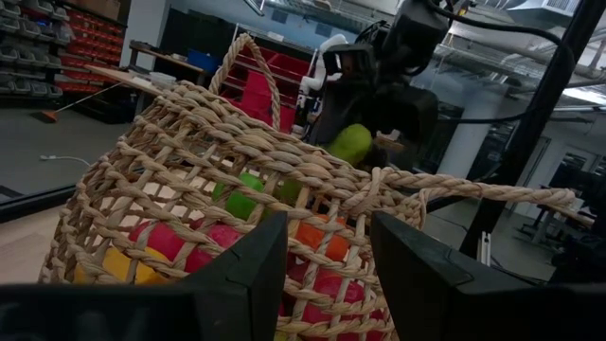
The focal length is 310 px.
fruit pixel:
x=349, y=143
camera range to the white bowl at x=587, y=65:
white bowl not found
